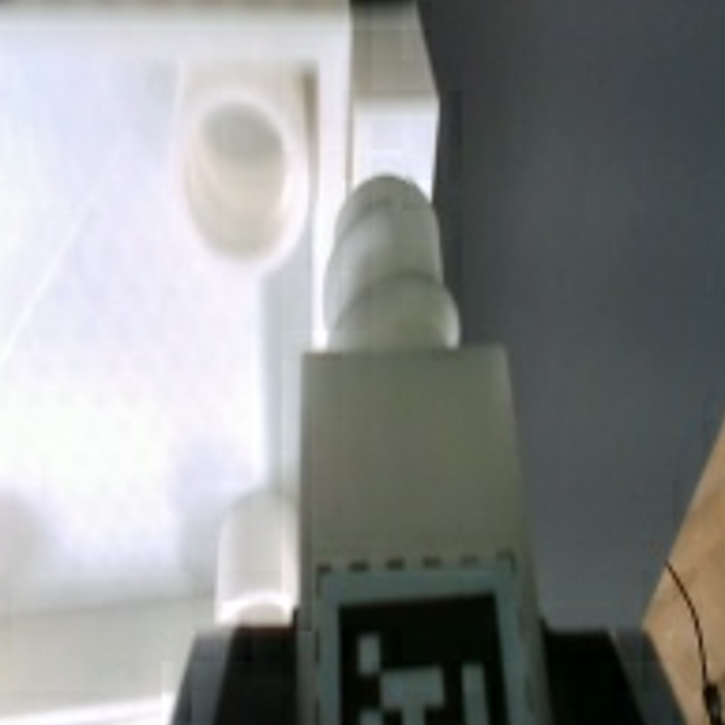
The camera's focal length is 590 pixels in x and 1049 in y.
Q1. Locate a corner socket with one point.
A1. [234, 152]

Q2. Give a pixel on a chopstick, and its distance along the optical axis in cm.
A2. I can't see the chopstick here.

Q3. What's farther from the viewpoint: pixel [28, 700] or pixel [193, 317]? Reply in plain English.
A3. Pixel [28, 700].

